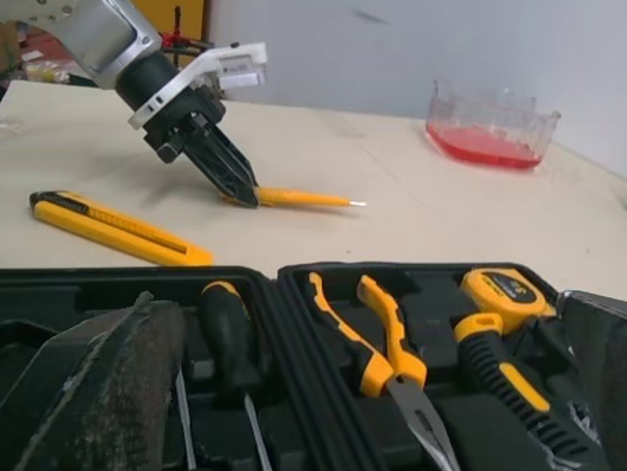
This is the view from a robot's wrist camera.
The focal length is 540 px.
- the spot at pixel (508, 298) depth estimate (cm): 32.9
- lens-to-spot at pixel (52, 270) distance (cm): 28.8
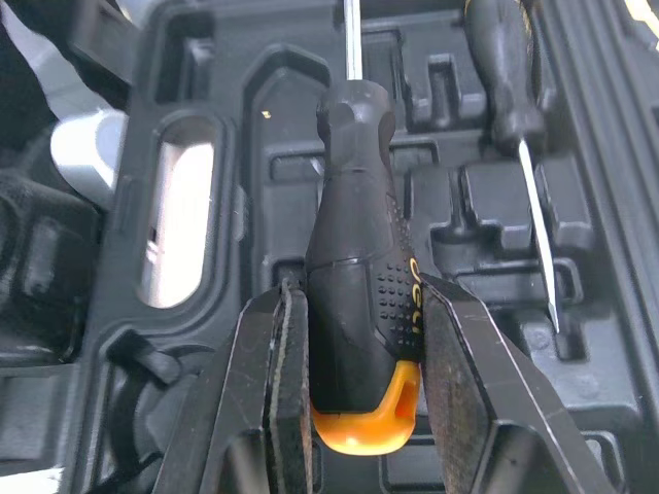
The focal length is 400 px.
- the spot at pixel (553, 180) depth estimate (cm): 14.6
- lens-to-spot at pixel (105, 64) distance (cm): 17.0
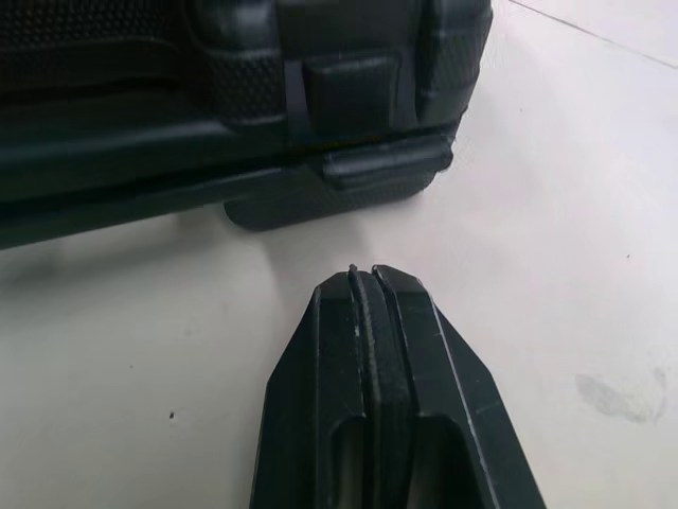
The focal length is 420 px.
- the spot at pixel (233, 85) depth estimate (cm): 6.9
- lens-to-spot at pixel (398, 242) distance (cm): 11.9
